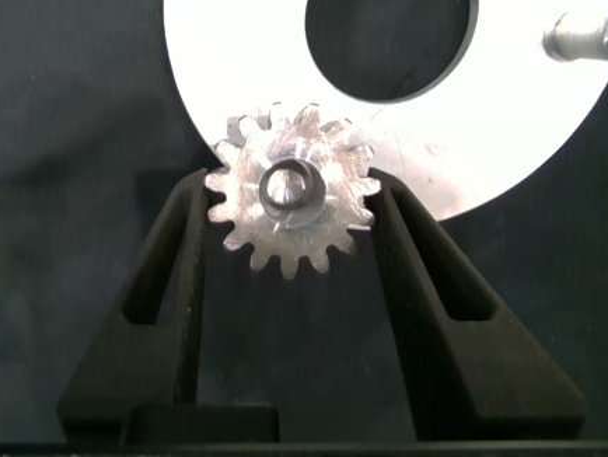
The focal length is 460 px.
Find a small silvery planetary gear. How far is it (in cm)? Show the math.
Position in the image: (292, 181)
Endpoints: (275, 256), (311, 106)
Size in the image = sqrt((311 - 275)^2 + (256 - 106)^2) = 154 px
True size ≈ 3.8 cm
Distance from the camera = focal length * true size / size in the image = 460 * 3.8 / 154 = 11.4 cm
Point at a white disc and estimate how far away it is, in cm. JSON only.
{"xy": [460, 139], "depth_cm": 14.7}
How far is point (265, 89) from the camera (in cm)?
14.6
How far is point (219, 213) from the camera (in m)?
0.11
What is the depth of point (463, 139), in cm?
14.7
